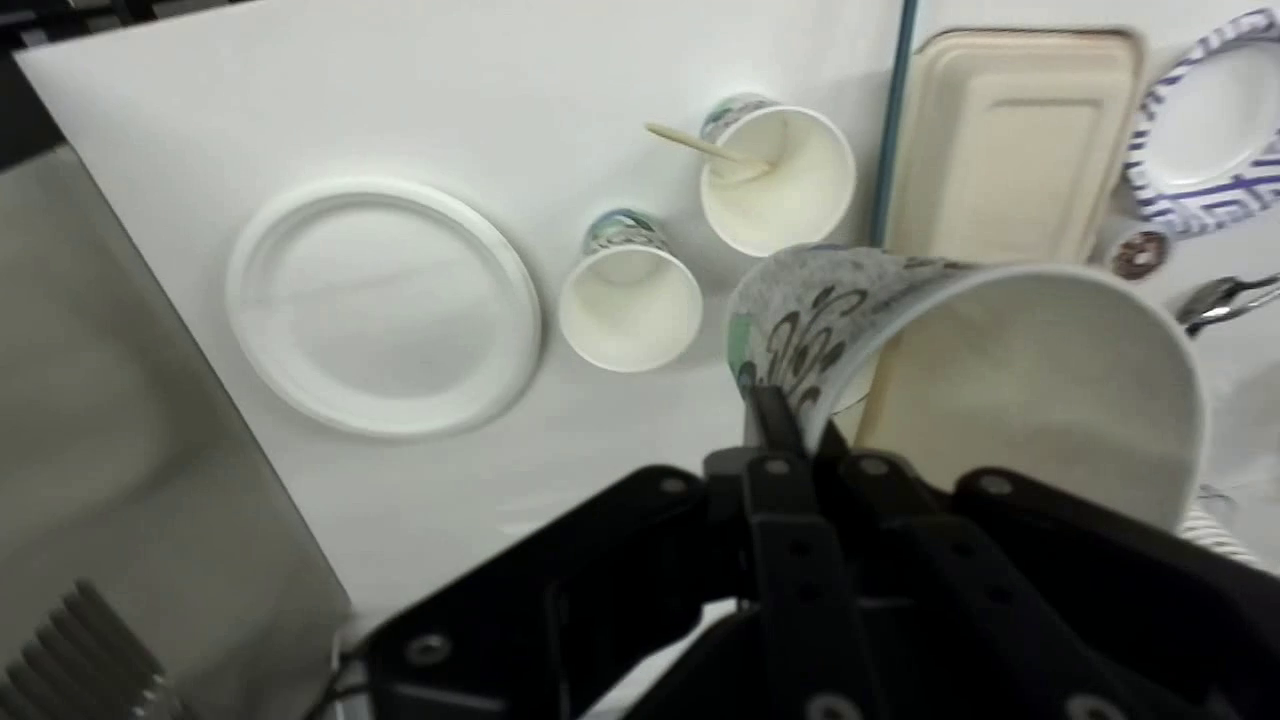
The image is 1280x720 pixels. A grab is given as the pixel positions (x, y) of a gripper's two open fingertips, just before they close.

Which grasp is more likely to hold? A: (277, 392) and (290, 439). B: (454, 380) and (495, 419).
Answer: B

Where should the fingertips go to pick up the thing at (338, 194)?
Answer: [[382, 443], [387, 389]]

